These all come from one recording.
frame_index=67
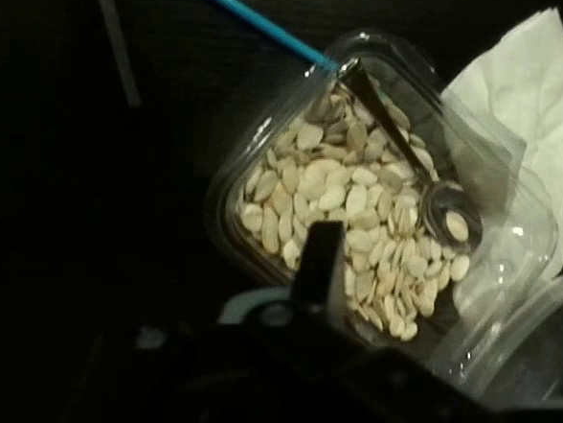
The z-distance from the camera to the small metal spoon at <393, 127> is 0.38 m.
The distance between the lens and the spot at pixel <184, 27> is 0.39 m.
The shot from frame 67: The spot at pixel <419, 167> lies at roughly 0.41 m from the camera.
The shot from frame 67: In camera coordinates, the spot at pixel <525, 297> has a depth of 0.45 m.
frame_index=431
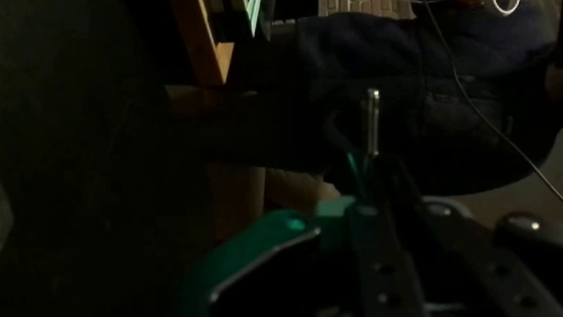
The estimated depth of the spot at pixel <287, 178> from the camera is 1.81 m.
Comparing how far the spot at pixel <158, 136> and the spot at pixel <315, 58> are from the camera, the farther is the spot at pixel <315, 58>.
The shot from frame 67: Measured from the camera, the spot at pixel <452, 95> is 0.43 m away.
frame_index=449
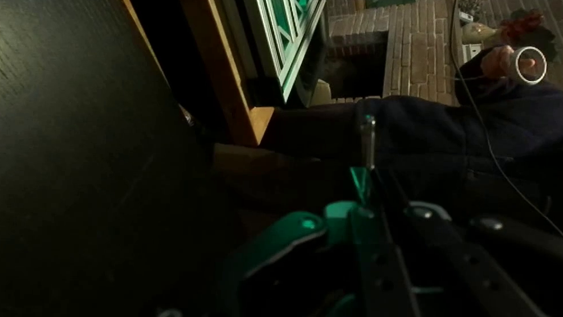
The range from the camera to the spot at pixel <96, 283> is 0.33 m.
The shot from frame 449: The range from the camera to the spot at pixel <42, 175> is 0.29 m.
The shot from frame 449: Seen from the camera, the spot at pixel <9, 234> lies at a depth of 0.26 m.
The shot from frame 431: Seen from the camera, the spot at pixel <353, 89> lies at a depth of 1.20 m.
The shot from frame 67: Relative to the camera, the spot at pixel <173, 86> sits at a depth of 0.40 m.
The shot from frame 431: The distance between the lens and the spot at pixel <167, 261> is 0.54 m.
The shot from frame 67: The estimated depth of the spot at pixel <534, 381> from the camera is 0.45 m.
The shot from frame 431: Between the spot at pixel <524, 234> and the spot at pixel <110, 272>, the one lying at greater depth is the spot at pixel <110, 272>.
